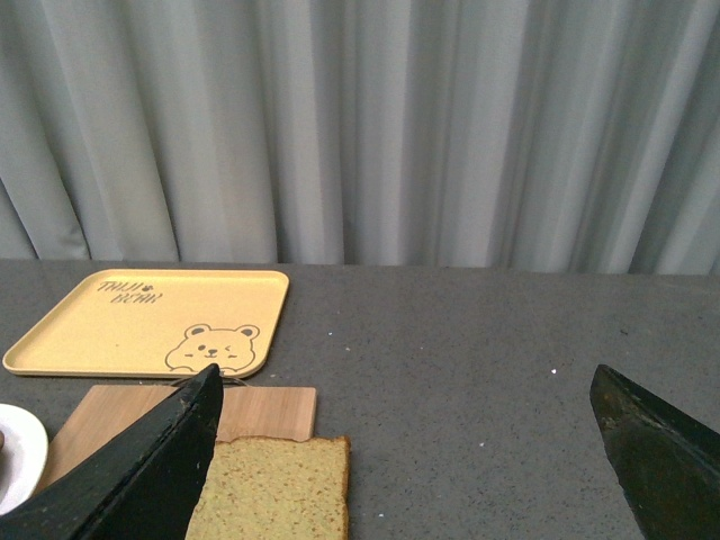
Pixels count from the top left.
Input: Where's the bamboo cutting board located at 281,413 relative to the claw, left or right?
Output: Left!
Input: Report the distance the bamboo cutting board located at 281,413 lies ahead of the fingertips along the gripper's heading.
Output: Around 23.6 cm to go.
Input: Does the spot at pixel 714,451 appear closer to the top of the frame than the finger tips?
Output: No.
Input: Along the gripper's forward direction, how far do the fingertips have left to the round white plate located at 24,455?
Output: About 18.1 cm.
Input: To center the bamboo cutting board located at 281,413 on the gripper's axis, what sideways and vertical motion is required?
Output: Move 8.6 cm to the left and 26.7 cm down.
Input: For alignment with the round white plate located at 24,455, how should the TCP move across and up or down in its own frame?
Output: The sideways and vertical offset from the gripper's axis to the round white plate located at 24,455 is 30.3 cm to the left and 26.1 cm down.
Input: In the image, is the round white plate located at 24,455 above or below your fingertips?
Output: In the image, the round white plate located at 24,455 is below the fingertips.
